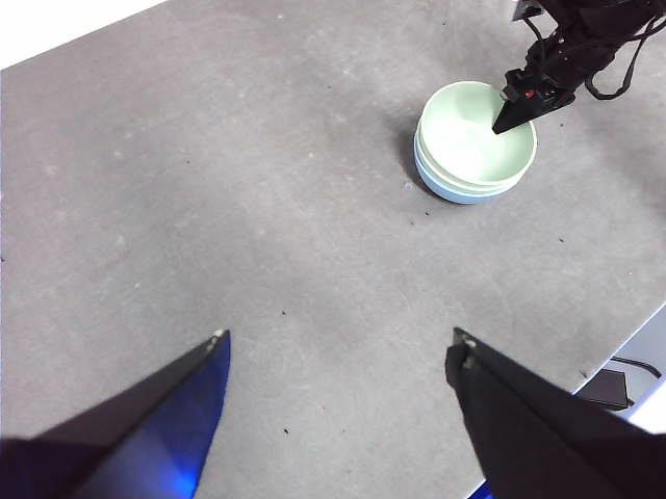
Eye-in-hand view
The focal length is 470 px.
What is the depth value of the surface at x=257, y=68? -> 0.70 metres
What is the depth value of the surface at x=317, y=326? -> 0.52 metres
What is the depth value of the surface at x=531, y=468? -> 0.09 metres
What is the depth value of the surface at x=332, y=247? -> 0.56 metres
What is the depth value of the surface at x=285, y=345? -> 0.51 metres
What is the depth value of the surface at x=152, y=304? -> 0.52 metres
